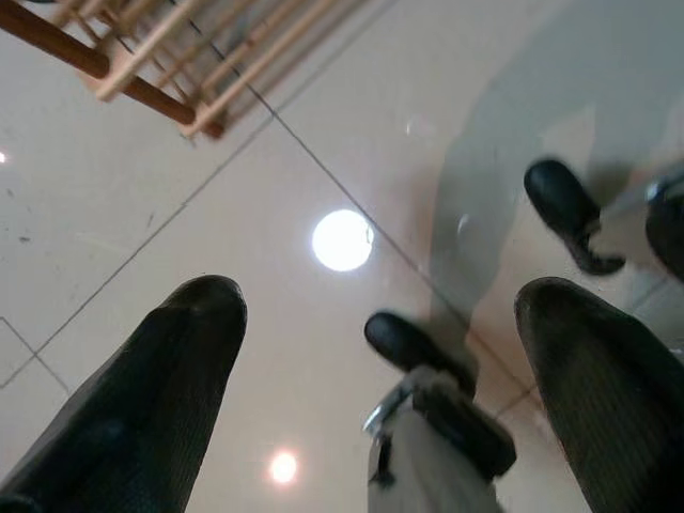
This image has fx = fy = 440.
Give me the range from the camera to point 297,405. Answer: 70.1 cm
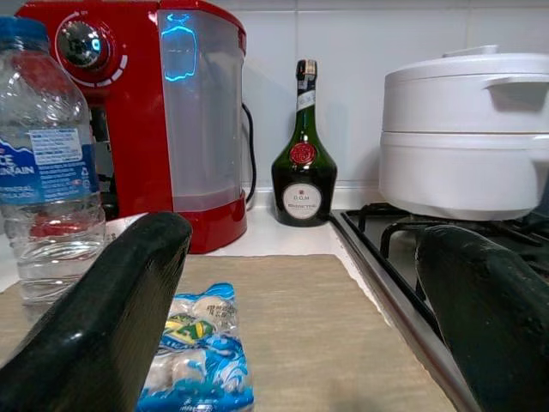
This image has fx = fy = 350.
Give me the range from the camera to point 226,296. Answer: 26.4 cm
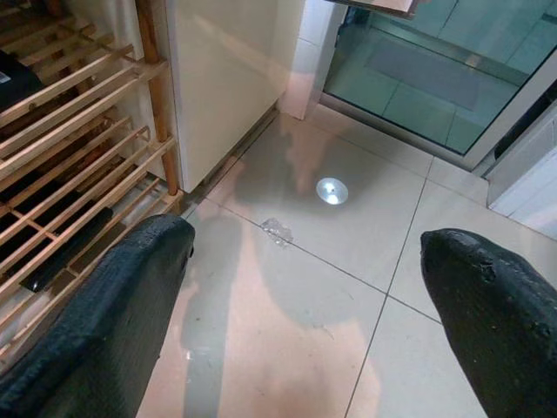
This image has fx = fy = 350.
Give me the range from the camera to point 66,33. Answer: 56.1 cm
